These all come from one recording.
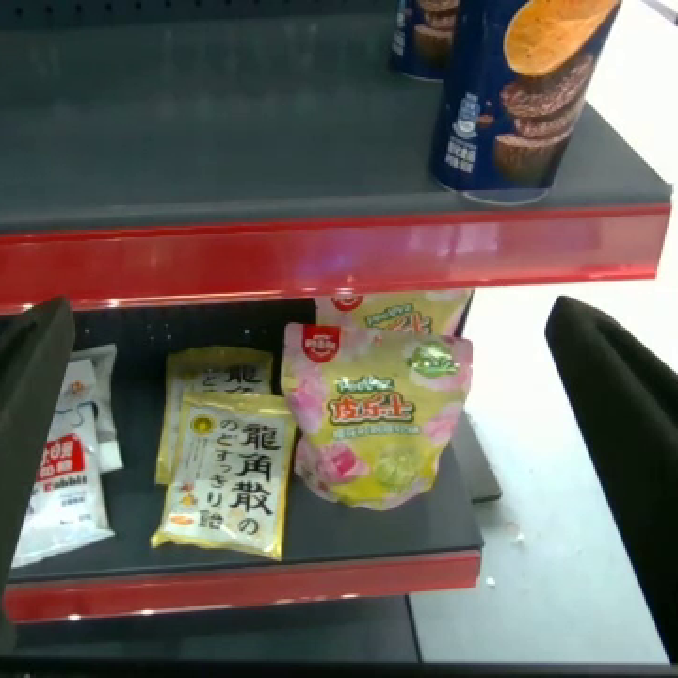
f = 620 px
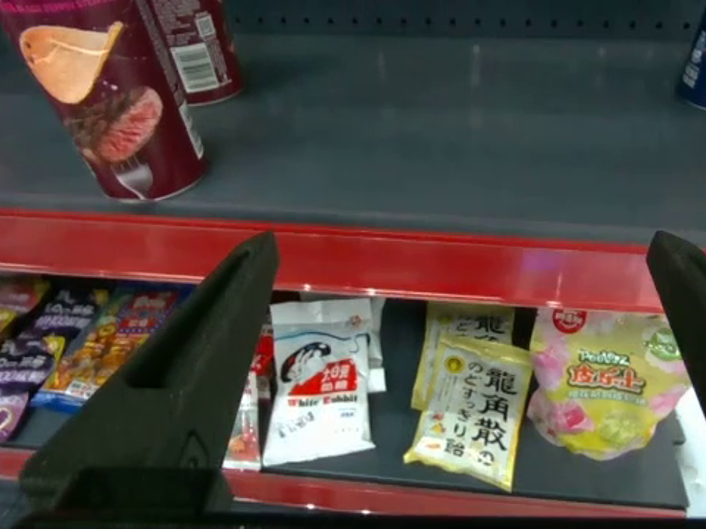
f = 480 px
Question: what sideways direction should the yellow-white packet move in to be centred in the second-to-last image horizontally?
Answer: Right.

